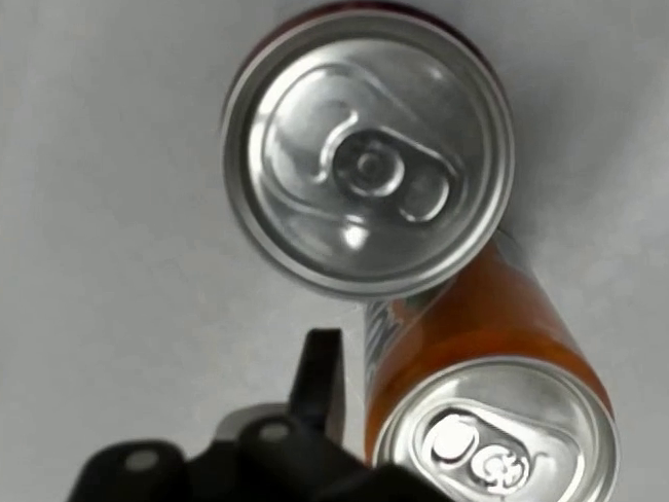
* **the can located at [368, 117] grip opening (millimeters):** 53
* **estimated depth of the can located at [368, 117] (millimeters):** 135
